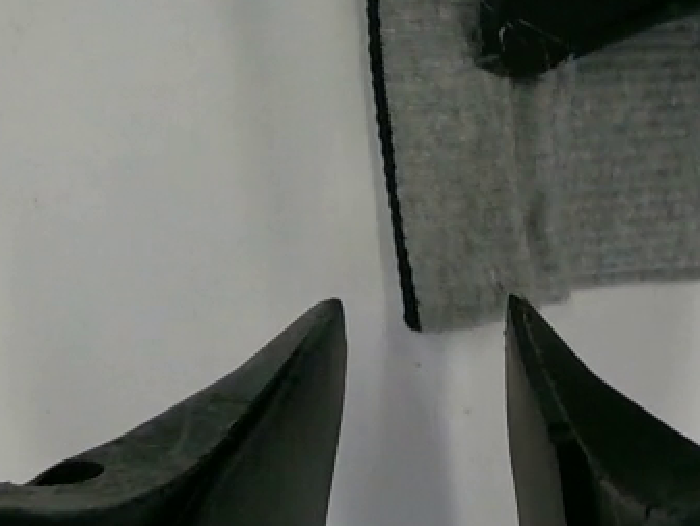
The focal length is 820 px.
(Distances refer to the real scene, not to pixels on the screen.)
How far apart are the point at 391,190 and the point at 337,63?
32 mm

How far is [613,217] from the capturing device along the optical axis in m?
0.194

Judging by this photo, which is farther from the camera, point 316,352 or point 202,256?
point 202,256

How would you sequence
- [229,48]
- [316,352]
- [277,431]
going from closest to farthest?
[277,431], [316,352], [229,48]

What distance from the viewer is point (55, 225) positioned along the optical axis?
0.193 metres

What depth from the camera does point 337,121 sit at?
7.32 inches

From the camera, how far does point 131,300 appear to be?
0.200 meters

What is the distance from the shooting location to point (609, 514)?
0.054 m

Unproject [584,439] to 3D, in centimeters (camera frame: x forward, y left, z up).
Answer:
(8.3, -2.4, -1.8)

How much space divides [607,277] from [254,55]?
10.0 cm

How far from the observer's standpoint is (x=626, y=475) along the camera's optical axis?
0.236ft

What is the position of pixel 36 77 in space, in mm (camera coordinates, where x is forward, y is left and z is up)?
(182, 67, 40)

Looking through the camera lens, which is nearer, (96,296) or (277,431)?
(277,431)

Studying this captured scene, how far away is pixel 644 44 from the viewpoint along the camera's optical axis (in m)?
0.179

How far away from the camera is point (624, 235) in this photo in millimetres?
196

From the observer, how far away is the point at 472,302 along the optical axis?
7.92 inches

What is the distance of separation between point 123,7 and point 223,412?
0.370 feet

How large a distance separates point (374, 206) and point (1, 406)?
0.102 metres

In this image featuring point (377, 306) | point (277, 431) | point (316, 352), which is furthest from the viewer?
point (377, 306)

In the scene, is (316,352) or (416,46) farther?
(416,46)

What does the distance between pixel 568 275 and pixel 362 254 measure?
0.169 ft

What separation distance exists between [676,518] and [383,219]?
0.508ft

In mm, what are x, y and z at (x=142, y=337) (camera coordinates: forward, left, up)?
(203, 49, -18)
